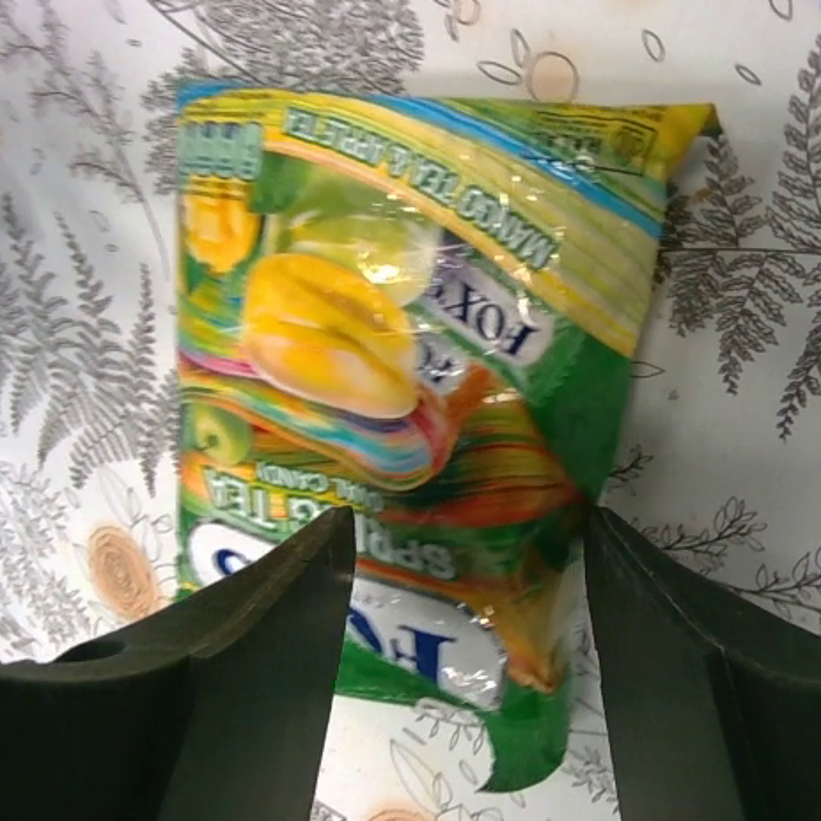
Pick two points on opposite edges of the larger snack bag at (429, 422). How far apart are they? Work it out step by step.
Real span ≈ 13.0 cm
Endpoints: (417, 699), (445, 102)
Span in pixels = √((445 − 417)² + (699 − 102)²) = 598 px
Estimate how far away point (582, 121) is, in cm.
11.9
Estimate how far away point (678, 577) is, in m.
0.101
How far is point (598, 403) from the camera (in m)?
0.132
